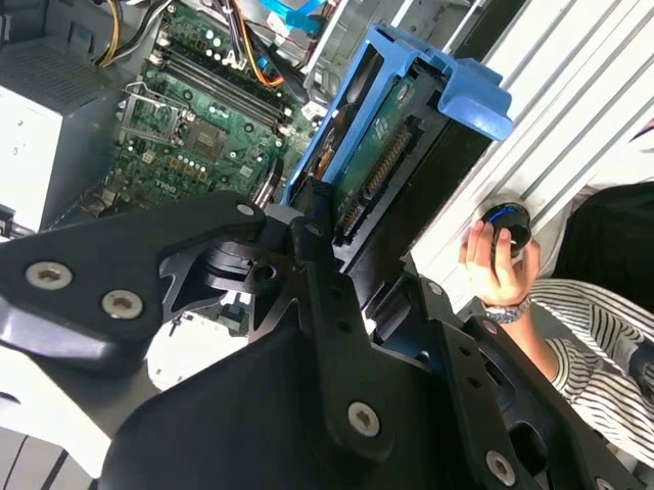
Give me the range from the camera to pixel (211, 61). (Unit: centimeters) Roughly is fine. 42 cm
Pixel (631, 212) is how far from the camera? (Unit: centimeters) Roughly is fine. 74 cm
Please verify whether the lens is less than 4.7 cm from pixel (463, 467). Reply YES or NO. NO
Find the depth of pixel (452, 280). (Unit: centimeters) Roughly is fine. 62 cm
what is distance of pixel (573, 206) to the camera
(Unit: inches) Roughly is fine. 31 in
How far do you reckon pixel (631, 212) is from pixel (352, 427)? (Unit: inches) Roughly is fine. 35 in
